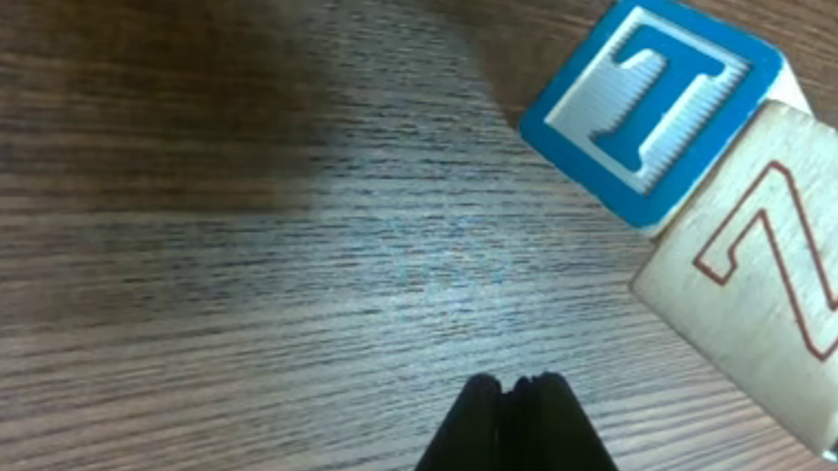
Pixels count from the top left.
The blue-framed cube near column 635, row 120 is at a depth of 9.9 cm.
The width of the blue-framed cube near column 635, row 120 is 2.9 cm.
